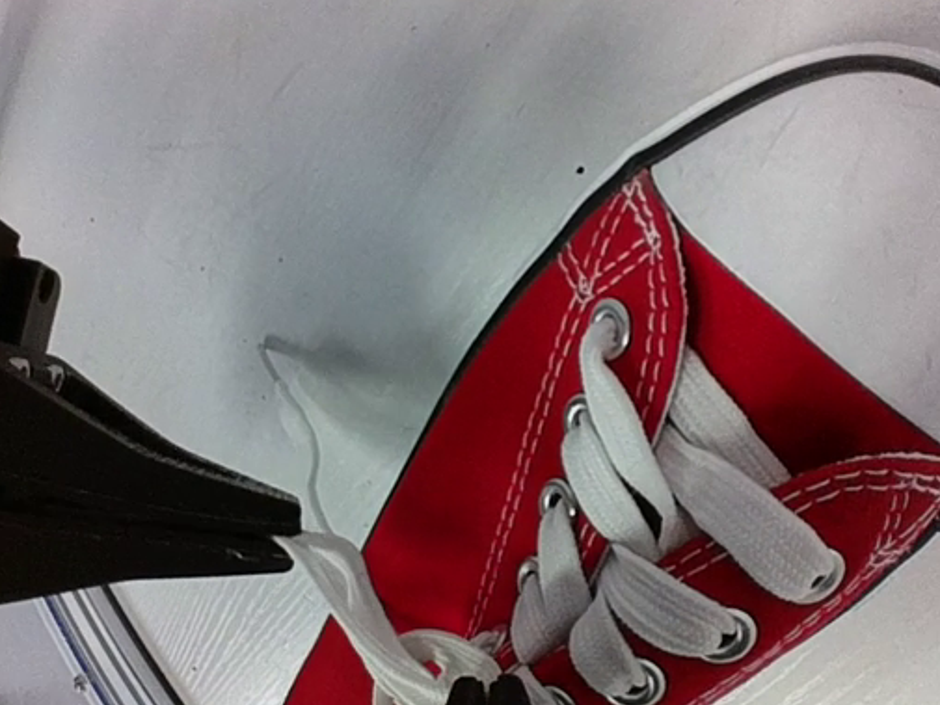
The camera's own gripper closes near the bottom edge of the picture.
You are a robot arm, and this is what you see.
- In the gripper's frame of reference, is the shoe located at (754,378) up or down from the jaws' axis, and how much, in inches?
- 1.9 in up
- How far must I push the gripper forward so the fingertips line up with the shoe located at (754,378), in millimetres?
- 17 mm
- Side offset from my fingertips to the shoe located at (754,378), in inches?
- 1.4 in right
